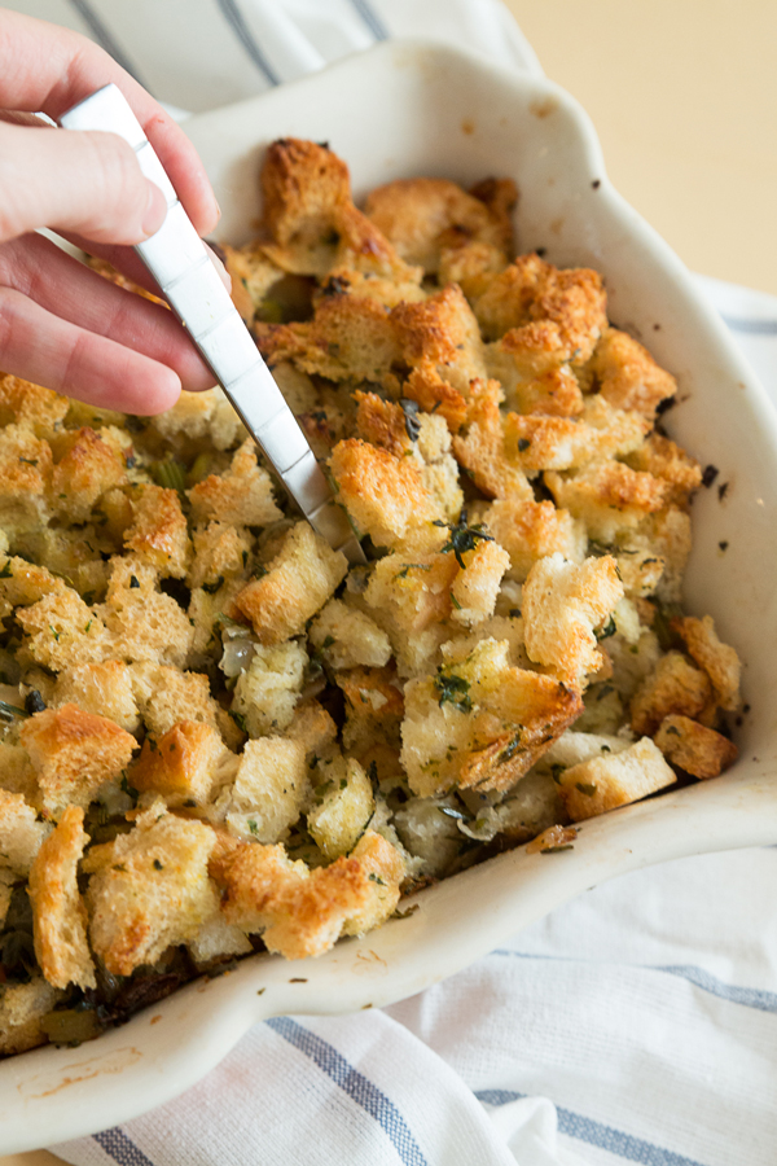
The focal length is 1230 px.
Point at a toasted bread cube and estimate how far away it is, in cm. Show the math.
Location: (61, 904)
Edges: (62, 987), (65, 809)
Apparent span = sqrt((65 - 62)^2 + (987 - 809)^2) = 178 px
Real span: about 3.9 cm
Depth = focal length * real span / apparent span = 1230 * 3.9 / 178 = 26.9 cm
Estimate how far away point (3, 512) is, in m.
0.319
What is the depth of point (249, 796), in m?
0.291
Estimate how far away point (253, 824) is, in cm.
29.1
